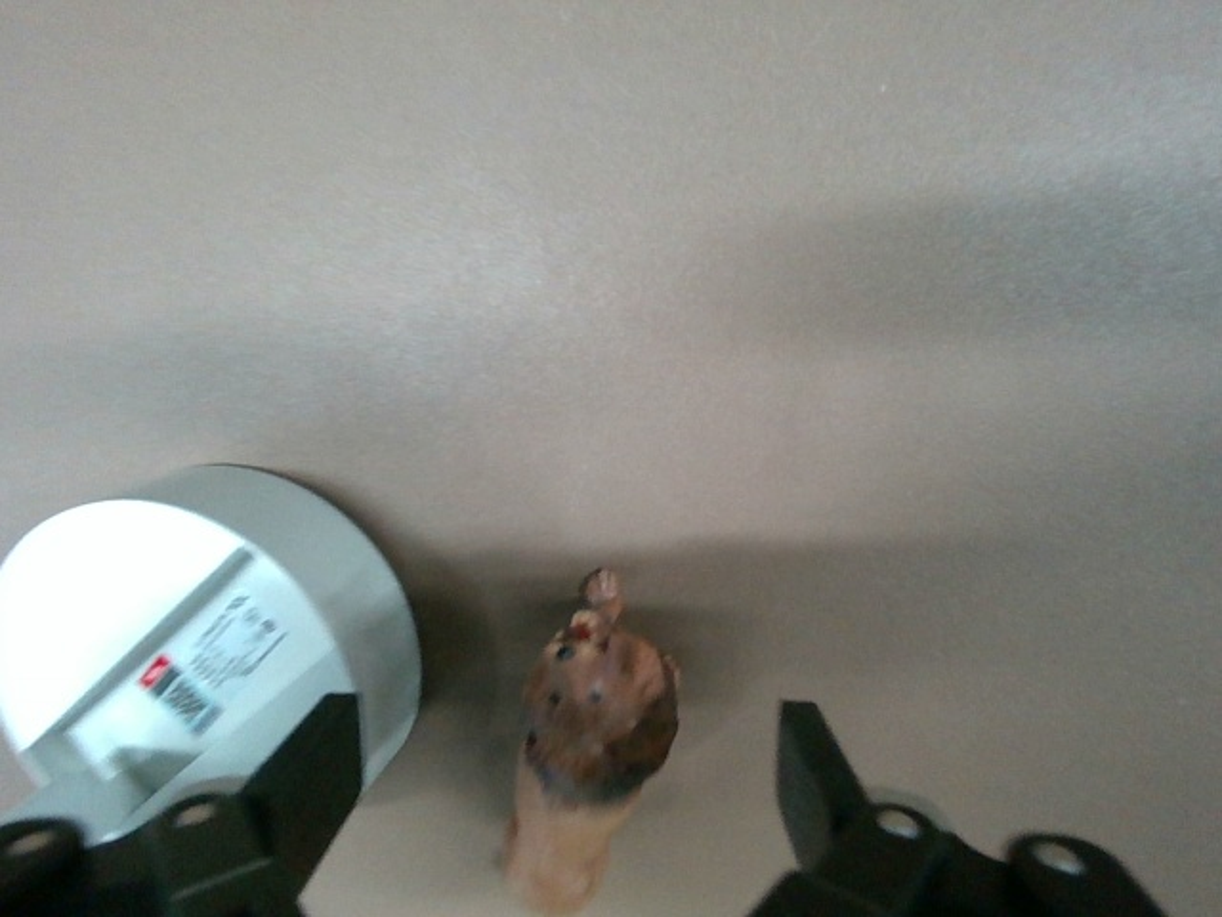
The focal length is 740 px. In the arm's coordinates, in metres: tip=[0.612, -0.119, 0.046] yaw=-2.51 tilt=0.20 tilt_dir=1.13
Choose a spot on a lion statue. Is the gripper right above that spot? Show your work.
Lion statue: pixel (598, 738)
Spot straight below the gripper: (570, 746)
Gap right in the image ~ 0.010 m
Gap up in the image ~ 0.014 m
Image right, in the arm's axes = (cos(yaw), sin(yaw)) = (cos(-2.51), sin(-2.51)) = (-0.807, -0.590)
Image up, in the arm's axes = (-sin(yaw), cos(yaw)) = (0.590, -0.807)
Move = gap right * image right + gap up * image up = 0.010 * (-0.807, -0.590) + 0.014 * (0.590, -0.807) = (0.000, -0.017) m
New position = tip + move = (0.612, -0.119) + (0.000, -0.017) = (0.612, -0.136) m
Length of the move = sqrt(0.000**2 + (-0.017)**2) = 0.017 m
Lined up (within 0.02 m)? 0.017 < 0.02, so yes
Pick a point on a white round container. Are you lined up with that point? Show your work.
White round container: pixel (289, 595)
Spot straight below the gripper: (570, 746)
Gap right in the image ~ -0.078 m
Gap up in the image ~ 0.026 m
Image right, in the arm's axes = (cos(yaw), sin(yaw)) = (cos(-2.51), sin(-2.51)) = (-0.807, -0.590)
Image up, in the arm's axes = (-sin(yaw), cos(yaw)) = (0.590, -0.807)
Move = gap right * image right + gap up * image up = -0.078 * (-0.807, -0.590) + 0.026 * (0.590, -0.807) = (0.078, 0.025) m
New position = tip + move = (0.612, -0.119) + (0.078, 0.025) = (0.690, -0.094) m
Length of the move = sqrt(0.078**2 + 0.025**2) = 0.082 m
Lined up (within 0.02 m)? 0.082 >= 0.02, so no
